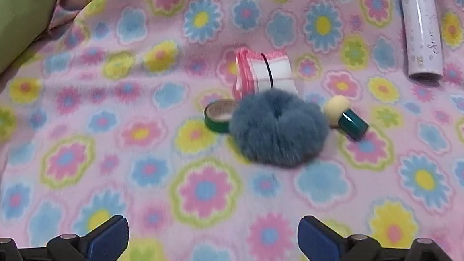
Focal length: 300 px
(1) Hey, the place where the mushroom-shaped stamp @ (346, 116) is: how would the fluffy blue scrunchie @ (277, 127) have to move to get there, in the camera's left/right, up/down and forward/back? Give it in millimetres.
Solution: right: 88 / up: 16 / forward: 29
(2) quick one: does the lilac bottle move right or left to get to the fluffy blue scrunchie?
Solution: left
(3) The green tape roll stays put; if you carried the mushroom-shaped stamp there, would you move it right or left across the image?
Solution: left
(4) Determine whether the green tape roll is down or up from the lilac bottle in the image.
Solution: down
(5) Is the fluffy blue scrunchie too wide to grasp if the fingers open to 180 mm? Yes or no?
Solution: no
